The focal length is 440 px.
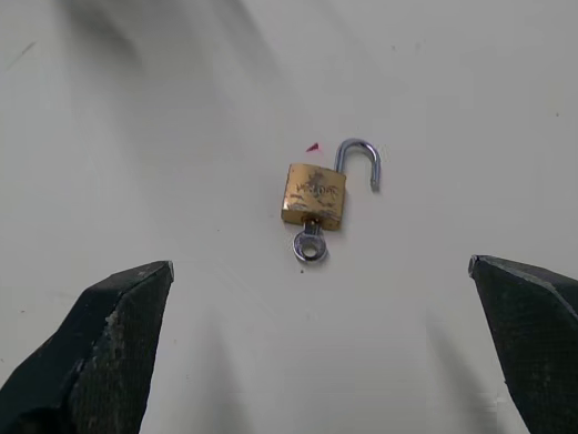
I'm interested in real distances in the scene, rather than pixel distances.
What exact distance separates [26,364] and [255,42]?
0.206 m

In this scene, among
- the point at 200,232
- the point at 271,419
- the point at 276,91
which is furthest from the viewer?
the point at 276,91

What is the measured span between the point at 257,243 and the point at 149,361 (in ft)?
0.283

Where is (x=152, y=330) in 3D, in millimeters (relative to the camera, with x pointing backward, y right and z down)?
(-88, -28, 23)

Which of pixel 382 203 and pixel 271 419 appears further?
pixel 382 203

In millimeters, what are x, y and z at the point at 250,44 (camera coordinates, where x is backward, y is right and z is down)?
(-231, -20, -90)

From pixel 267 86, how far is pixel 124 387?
17.2 cm

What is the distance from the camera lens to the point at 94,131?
19.3 cm

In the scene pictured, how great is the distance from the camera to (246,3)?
24.9cm

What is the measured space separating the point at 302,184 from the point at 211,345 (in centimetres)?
7.1

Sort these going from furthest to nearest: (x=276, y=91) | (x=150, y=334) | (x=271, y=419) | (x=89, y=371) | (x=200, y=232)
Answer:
(x=276, y=91) > (x=200, y=232) > (x=271, y=419) > (x=150, y=334) > (x=89, y=371)

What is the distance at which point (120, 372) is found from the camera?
70 millimetres

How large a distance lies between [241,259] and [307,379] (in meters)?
0.050

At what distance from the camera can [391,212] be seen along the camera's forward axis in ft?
0.593

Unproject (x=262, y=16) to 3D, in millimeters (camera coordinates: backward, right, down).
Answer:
(-244, -15, -111)

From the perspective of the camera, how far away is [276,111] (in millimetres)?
207

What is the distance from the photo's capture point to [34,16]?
230 millimetres

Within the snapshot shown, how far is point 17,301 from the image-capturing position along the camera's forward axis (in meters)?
0.150

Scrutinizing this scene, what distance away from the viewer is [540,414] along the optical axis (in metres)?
0.075

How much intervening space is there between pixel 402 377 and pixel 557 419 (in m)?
0.074

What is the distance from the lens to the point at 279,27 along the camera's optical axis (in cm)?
24.0

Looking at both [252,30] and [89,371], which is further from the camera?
[252,30]
